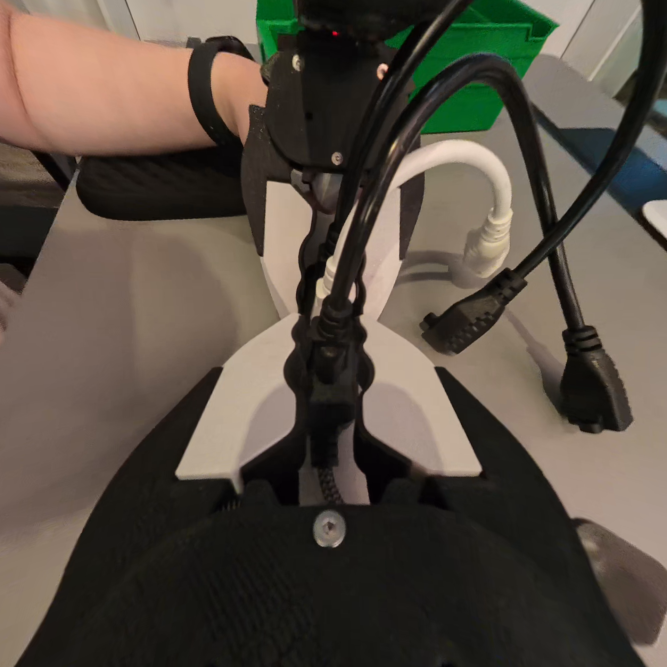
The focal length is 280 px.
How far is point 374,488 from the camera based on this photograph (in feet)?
0.525

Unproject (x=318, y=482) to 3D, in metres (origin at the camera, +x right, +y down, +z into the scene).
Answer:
(-0.009, 0.086, 0.163)

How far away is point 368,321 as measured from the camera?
0.121 m

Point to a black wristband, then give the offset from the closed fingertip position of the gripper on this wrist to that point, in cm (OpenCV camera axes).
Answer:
(205, 90), offset (-9.4, -17.4, 6.2)

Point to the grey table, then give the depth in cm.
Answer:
(144, 324), 20.4 cm

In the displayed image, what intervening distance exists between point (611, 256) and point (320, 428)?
0.330 meters

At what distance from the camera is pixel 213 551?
0.047 metres

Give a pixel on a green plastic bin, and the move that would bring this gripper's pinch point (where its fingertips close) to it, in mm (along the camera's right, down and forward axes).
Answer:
(463, 105), offset (159, -270, 194)

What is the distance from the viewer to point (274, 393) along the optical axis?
0.084 metres

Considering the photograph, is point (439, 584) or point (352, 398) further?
point (352, 398)

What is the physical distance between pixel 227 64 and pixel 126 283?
177 millimetres

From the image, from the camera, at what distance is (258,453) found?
6.7 centimetres

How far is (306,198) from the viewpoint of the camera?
0.521 ft

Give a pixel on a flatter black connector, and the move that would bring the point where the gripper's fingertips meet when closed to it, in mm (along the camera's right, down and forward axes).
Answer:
[469,324], offset (91, 1, 40)

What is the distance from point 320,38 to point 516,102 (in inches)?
3.63

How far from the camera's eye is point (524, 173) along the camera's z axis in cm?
33.6

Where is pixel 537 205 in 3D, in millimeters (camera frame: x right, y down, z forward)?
(112, -70, 154)

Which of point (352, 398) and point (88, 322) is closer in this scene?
point (352, 398)

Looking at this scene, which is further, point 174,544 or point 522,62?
point 522,62

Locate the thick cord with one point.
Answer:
(595,389)

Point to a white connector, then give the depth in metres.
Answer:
[487,245], 0.178 metres

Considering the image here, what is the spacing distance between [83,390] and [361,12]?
0.759 ft

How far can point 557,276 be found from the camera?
0.552ft
